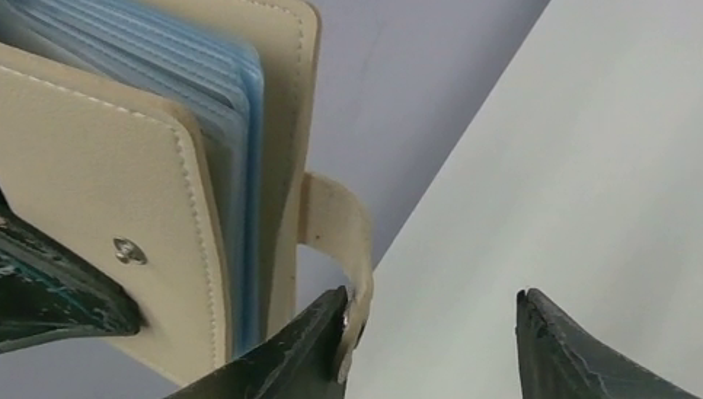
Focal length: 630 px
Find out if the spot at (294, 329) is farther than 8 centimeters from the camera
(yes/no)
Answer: yes
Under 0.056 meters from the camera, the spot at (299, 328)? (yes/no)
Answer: no
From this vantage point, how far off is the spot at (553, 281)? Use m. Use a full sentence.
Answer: The spot at (553, 281) sits 0.552 meters from the camera.
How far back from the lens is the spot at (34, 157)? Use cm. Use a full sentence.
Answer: The spot at (34, 157) appears at a camera distance of 14.4 centimeters.
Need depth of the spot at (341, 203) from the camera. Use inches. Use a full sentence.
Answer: From the viewpoint of this photo, the spot at (341, 203) is 6.3 inches away.
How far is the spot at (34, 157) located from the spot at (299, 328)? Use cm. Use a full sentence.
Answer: The distance of the spot at (34, 157) from the spot at (299, 328) is about 7.1 centimeters.
